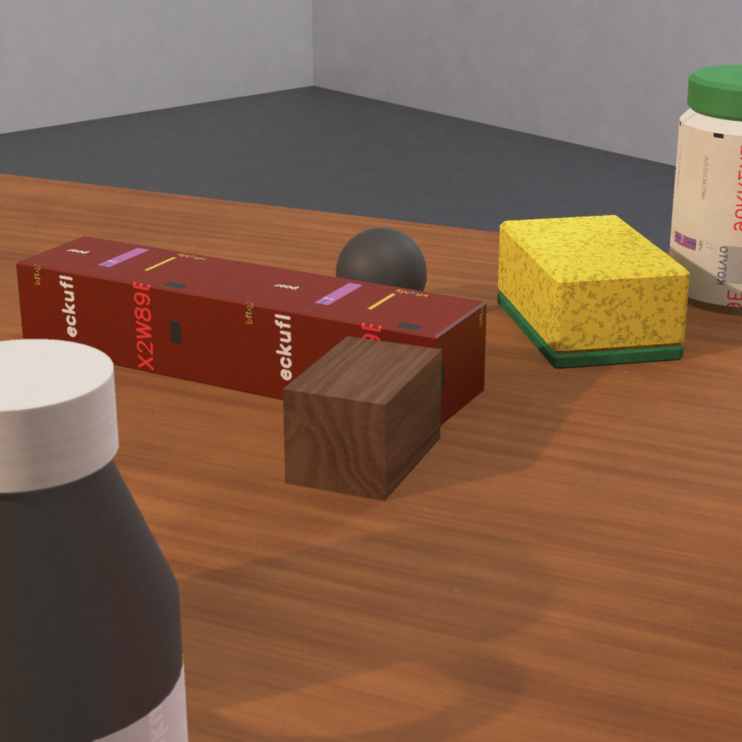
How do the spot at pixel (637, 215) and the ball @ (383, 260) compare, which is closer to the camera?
the ball @ (383, 260)

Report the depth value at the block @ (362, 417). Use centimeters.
~46.9 cm

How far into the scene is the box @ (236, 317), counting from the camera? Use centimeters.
~55.3 cm

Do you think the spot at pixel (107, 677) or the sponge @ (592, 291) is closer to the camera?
the spot at pixel (107, 677)

